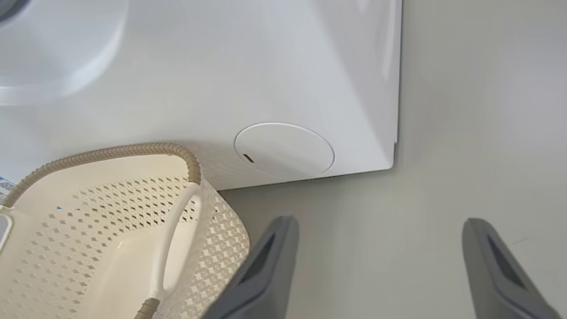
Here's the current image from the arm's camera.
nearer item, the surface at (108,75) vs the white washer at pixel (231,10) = The white washer at pixel (231,10).
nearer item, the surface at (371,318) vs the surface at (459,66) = The surface at (371,318).
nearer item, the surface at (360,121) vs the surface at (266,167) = The surface at (360,121).
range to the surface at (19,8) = 0.366 m.
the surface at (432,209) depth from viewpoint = 0.400 m.
